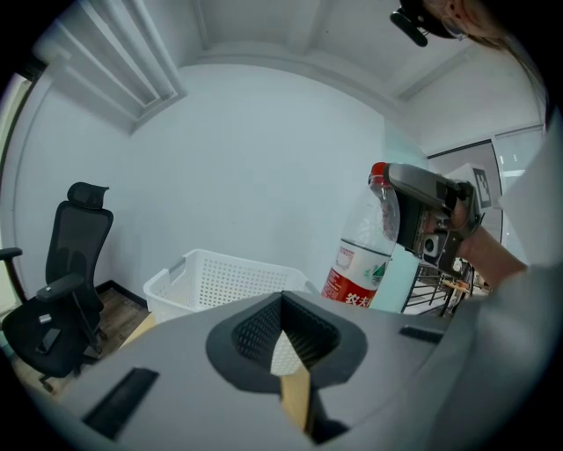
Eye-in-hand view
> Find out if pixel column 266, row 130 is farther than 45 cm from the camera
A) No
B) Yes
B
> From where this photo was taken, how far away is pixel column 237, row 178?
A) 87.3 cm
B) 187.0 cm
A
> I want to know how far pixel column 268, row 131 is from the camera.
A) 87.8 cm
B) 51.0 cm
A
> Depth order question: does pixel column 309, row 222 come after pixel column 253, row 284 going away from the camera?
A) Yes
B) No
A
